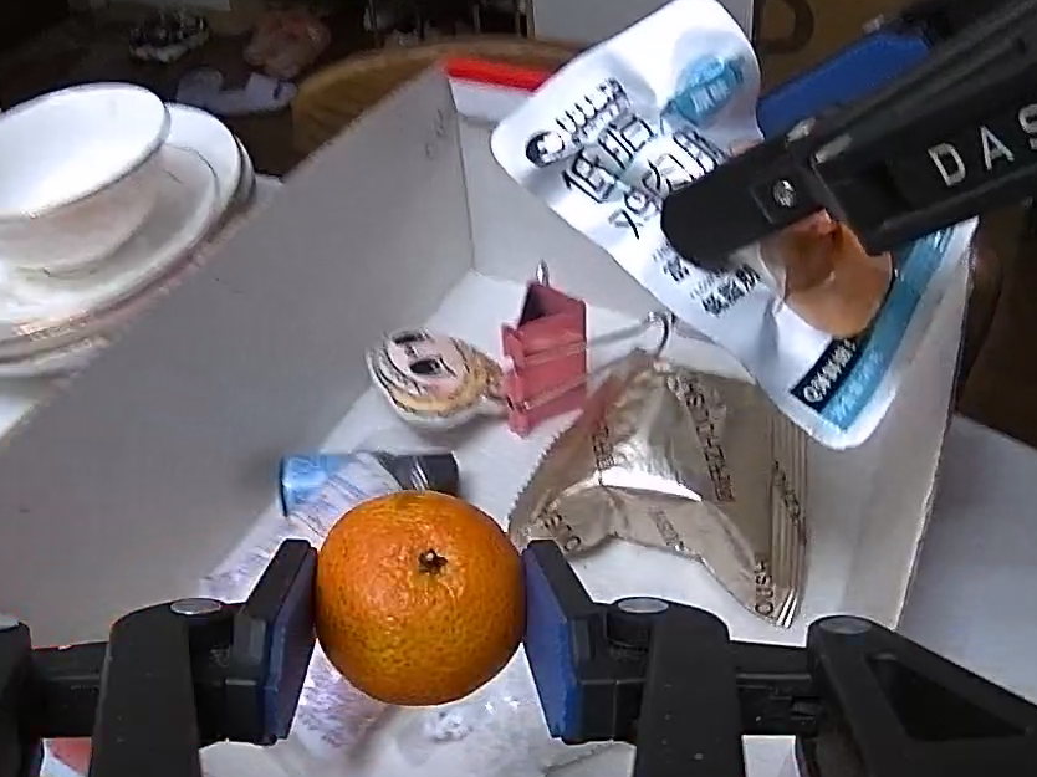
On the horizontal interval spanning the centers of the silver foil pouch and the round badge, which end, left or right, is the round badge at?
(A) left
(B) right
(A) left

Which of the silver foil pouch or the round badge leaves more empty space between itself and the top of the image?
(A) the round badge
(B) the silver foil pouch
(B) the silver foil pouch

From the camera's viewpoint, should the round badge be moved left or right to close the sideways gap to the silver foil pouch?
(A) left
(B) right
(B) right

Viewed upside down, would the silver foil pouch look lower in the photo than the round badge?
(A) yes
(B) no
(B) no

